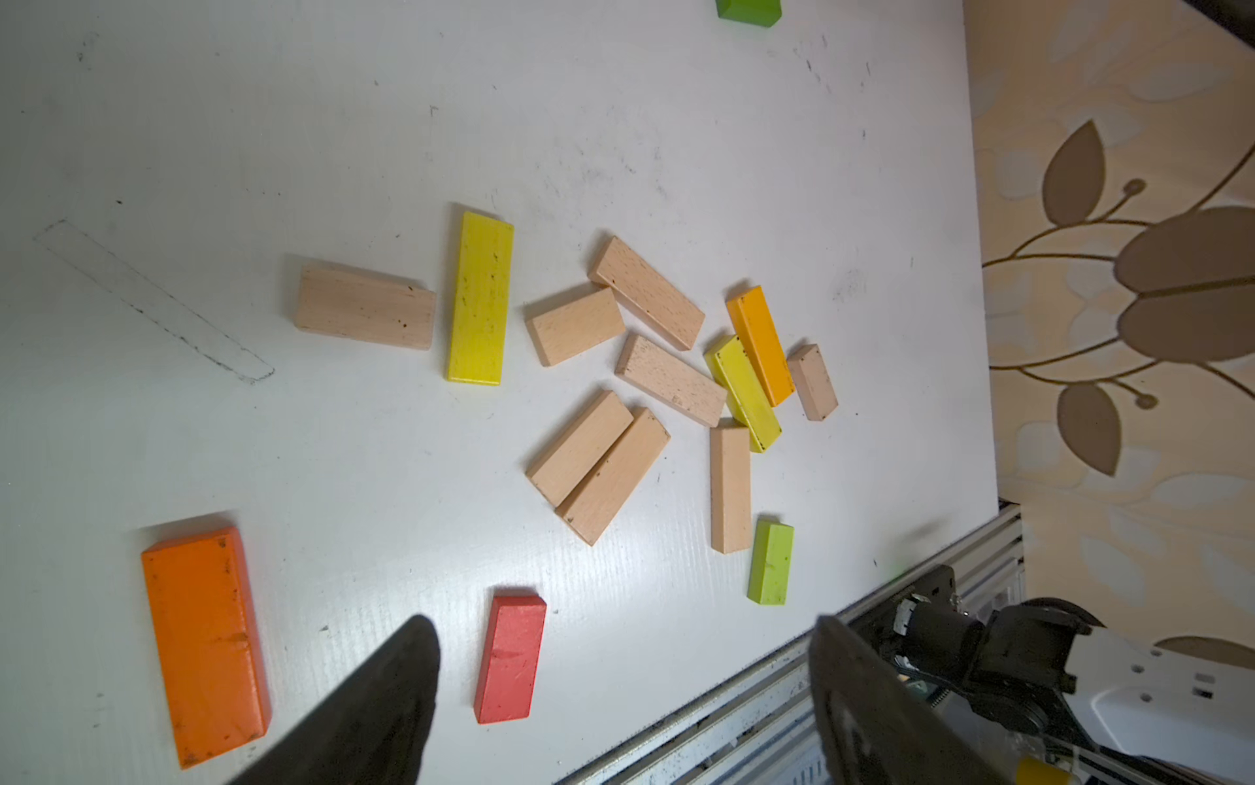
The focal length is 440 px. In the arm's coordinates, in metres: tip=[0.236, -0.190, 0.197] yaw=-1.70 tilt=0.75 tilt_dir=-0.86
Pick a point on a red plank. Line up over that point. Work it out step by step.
Red plank: at (516, 619)
Going straight down, the gripper lands at: (457, 505)
Gap right in the picture ~ 0.031 m
Gap up in the picture ~ -0.061 m
Picture right, in the arm's axes = (cos(yaw), sin(yaw)) = (cos(-1.70), sin(-1.70)) = (-0.129, -0.992)
Picture up, in the arm's axes = (-sin(yaw), cos(yaw)) = (0.992, -0.129)
Move = gap right * picture right + gap up * picture up = 0.031 * (-0.129, -0.992) + (-0.061) * (0.992, -0.129) = (-0.065, -0.023) m
Goal = tip + move = (0.236, -0.190) + (-0.065, -0.023) = (0.171, -0.213) m
Length of the move = sqrt((-0.065)**2 + (-0.023)**2) = 0.069 m
Lined up already (within 0.02 m)? 0.069 >= 0.02, so no
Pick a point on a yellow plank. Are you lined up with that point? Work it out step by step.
Yellow plank: at (481, 303)
Going straight down, the gripper lands at: (457, 505)
Gap right in the picture ~ 0.006 m
Gap up in the picture ~ 0.106 m
Picture right, in the arm's axes = (cos(yaw), sin(yaw)) = (cos(-1.70), sin(-1.70)) = (-0.129, -0.992)
Picture up, in the arm's axes = (-sin(yaw), cos(yaw)) = (0.992, -0.129)
Move = gap right * picture right + gap up * picture up = 0.006 * (-0.129, -0.992) + 0.106 * (0.992, -0.129) = (0.104, -0.020) m
Goal = tip + move = (0.236, -0.190) + (0.104, -0.020) = (0.340, -0.210) m
Length of the move = sqrt(0.104**2 + (-0.020)**2) = 0.106 m
Lined up (within 0.02 m)? 0.106 >= 0.02, so no
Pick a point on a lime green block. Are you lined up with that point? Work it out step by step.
Lime green block: at (773, 538)
Going straight down, the gripper lands at: (457, 505)
Gap right in the picture ~ 0.240 m
Gap up in the picture ~ -0.044 m
Picture right, in the arm's axes = (cos(yaw), sin(yaw)) = (cos(-1.70), sin(-1.70)) = (-0.129, -0.992)
Picture up, in the arm's axes = (-sin(yaw), cos(yaw)) = (0.992, -0.129)
Move = gap right * picture right + gap up * picture up = 0.240 * (-0.129, -0.992) + (-0.044) * (0.992, -0.129) = (-0.075, -0.232) m
Goal = tip + move = (0.236, -0.190) + (-0.075, -0.232) = (0.161, -0.422) m
Length of the move = sqrt((-0.075)**2 + (-0.232)**2) = 0.244 m
Lined up (within 0.02 m)? 0.244 >= 0.02, so no
